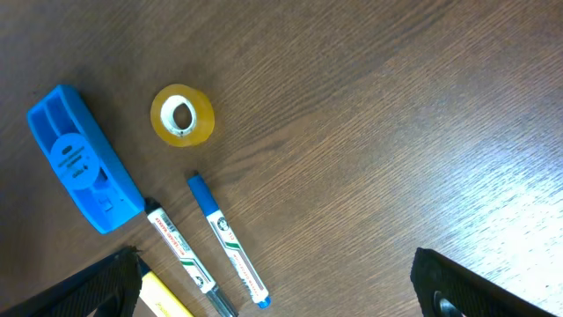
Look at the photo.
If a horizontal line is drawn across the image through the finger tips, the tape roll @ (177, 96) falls above it.
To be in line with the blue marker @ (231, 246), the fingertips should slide 4.4 cm to the left.
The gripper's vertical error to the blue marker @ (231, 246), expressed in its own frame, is 11.3 cm down.
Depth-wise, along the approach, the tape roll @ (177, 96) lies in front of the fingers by 18.3 cm.
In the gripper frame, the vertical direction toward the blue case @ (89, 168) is down.
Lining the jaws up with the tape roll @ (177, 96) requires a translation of 9.2 cm to the left and 1.5 cm up.
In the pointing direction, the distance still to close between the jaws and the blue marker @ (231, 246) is 13.4 cm.
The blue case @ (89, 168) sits 25.0 cm from the gripper's fingertips.
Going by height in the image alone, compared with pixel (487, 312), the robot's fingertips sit higher.
